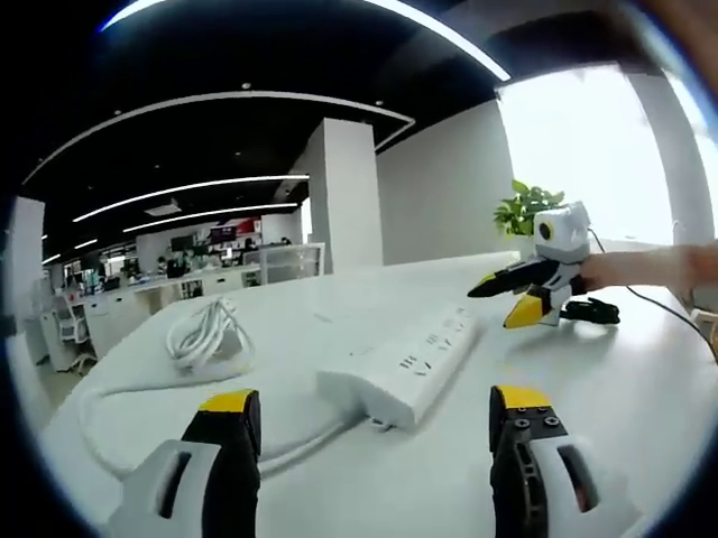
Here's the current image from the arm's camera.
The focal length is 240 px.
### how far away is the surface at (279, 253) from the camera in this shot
Roughly 1.40m from the viewpoint.

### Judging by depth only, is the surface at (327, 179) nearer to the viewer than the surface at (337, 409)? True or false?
False

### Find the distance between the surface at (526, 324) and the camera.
It's roughly 0.20m from the lens.

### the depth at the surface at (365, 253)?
Depth: 2.83m.

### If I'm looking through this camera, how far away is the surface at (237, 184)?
Somewhere near 4.15m.

